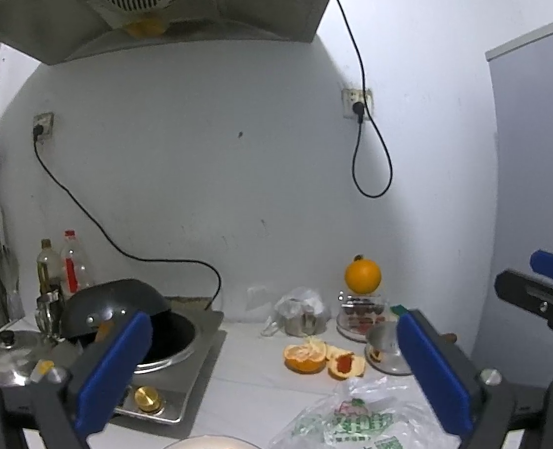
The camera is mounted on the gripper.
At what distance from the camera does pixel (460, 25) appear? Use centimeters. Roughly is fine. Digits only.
78
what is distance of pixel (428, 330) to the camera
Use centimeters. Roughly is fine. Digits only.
9
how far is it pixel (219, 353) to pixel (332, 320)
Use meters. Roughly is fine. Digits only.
0.36
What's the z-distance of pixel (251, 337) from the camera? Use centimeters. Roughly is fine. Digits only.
76
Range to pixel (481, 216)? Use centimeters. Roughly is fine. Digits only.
88
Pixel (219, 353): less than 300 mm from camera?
No.
